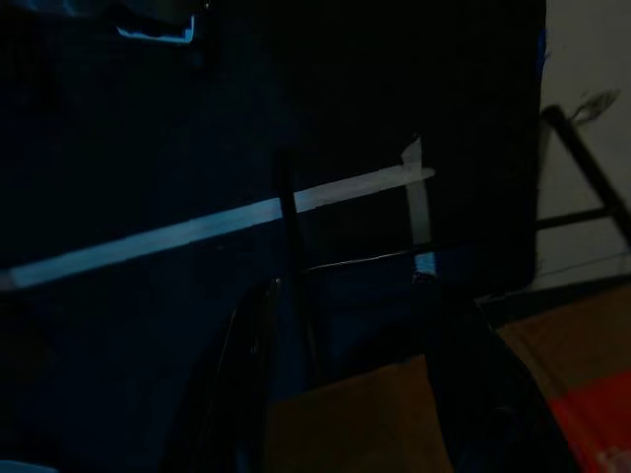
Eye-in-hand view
Q1. How much distance separates the camera from the surface at [264, 323]?
A1. The surface at [264, 323] sits about 3.3 inches away.

Q2. The surface at [266, 289] and the surface at [220, 360]: which is further from the camera?
A2. The surface at [266, 289] sits farther back.

Q3. Find the distance between the surface at [525, 385] and the camera.
A3. Approximately 2.7 inches.

